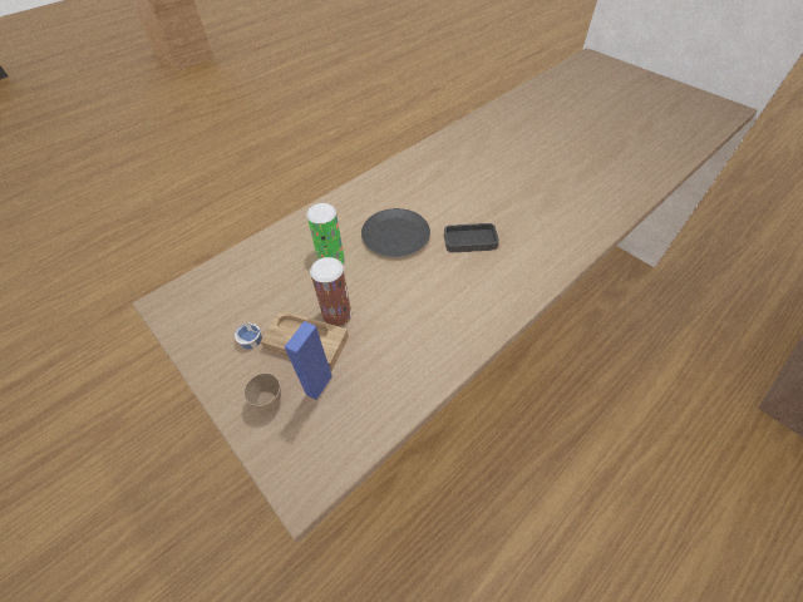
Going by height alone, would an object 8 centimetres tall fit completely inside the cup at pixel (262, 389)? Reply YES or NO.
NO.
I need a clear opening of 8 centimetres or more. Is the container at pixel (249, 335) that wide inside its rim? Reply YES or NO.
NO.
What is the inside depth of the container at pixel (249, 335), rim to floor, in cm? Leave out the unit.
2
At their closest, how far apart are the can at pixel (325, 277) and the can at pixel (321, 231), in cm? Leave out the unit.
8
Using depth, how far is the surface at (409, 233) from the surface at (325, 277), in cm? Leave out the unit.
30
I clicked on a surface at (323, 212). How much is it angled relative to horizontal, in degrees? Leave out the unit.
1
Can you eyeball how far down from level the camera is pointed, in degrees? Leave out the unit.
53
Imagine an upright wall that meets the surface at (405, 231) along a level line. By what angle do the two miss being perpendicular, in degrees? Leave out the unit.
0
